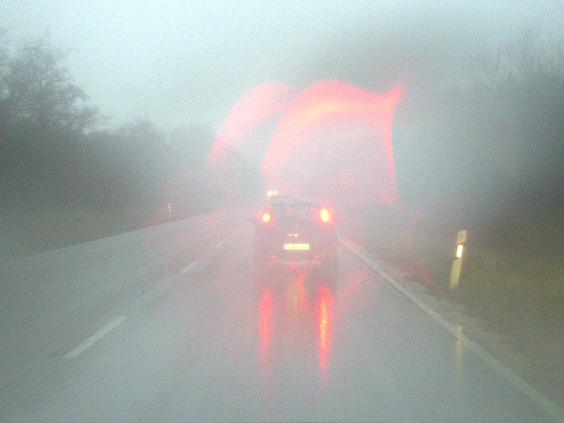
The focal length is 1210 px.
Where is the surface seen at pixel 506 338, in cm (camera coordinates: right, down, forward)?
(243, 137, 1306)

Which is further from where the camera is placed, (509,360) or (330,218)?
(330,218)

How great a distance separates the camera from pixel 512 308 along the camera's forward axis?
15631mm

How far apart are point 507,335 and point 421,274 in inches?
226

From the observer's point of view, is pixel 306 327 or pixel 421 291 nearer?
pixel 421 291

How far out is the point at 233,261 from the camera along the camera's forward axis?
2315 cm

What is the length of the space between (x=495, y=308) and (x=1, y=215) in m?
28.5

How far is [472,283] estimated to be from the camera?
1873 centimetres

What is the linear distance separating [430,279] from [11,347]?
876 centimetres

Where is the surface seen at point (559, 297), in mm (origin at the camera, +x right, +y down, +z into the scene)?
(3876, 1191, 16816)

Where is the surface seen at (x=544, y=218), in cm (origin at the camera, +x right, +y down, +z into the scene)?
(691, 18, 3174)

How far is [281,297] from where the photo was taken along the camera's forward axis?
906 inches

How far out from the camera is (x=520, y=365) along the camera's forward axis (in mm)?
10868

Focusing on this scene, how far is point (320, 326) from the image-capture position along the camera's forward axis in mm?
23017

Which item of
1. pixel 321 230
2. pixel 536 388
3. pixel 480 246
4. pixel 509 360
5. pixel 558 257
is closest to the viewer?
pixel 536 388

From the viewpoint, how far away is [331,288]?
23.1m

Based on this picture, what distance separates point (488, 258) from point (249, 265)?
5.75 m

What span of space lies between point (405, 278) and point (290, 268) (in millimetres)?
4478

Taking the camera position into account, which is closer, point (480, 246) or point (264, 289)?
point (480, 246)

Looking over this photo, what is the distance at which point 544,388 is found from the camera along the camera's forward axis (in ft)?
31.8

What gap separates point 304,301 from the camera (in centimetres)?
2305

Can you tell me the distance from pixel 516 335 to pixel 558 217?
56.2 feet

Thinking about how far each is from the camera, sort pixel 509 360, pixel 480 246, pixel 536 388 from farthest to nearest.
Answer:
pixel 480 246 → pixel 509 360 → pixel 536 388
